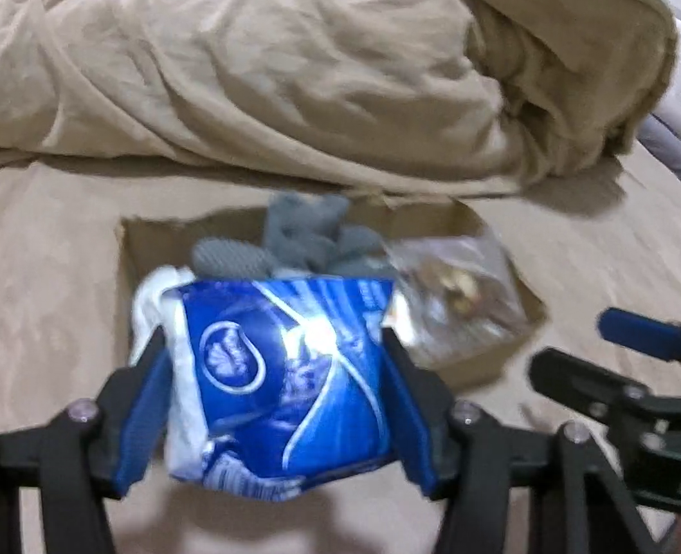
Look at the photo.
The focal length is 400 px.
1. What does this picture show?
A black and blue gripper is holding a shiny blue and white package in front of an open cardboard box on a beige cloth surface.
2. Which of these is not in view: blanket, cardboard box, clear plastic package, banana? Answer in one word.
Banana
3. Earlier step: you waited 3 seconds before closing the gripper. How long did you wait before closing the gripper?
You waited 3 seconds.
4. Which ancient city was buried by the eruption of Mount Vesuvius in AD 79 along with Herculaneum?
Pompeii
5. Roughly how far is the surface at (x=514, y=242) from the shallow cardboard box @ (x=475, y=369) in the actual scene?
about 21.9 centimeters
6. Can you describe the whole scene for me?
A shiny blue and white package is held between two black gripper fingers with blue pads. Behind it, an open cardboard box holds a grey fabric-like item, something white and a clear plastic package with brownish contents. The box rests on a beige cloth surface, with a thick bundled beige blanket behind it.
